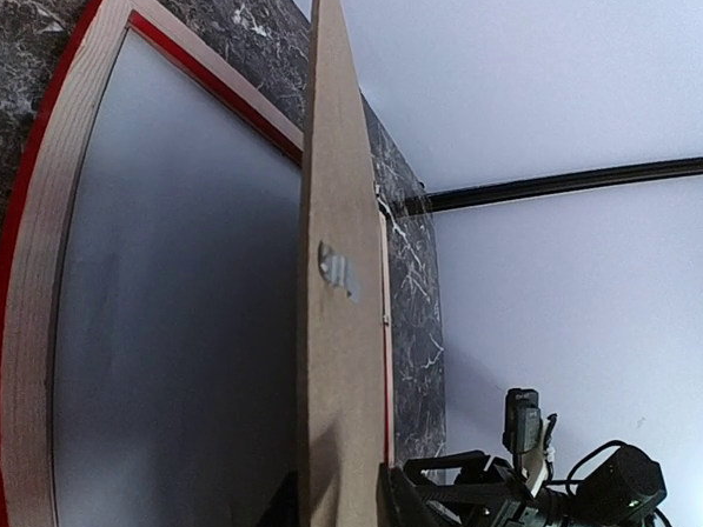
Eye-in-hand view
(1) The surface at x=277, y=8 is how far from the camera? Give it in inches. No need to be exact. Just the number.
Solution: 12
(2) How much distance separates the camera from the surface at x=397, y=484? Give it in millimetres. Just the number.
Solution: 79
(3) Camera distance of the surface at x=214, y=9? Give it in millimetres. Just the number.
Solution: 215
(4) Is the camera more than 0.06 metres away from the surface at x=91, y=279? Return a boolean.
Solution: true
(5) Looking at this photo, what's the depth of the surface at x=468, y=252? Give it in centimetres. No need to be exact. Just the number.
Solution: 84
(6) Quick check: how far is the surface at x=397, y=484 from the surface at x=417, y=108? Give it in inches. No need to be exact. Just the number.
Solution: 22
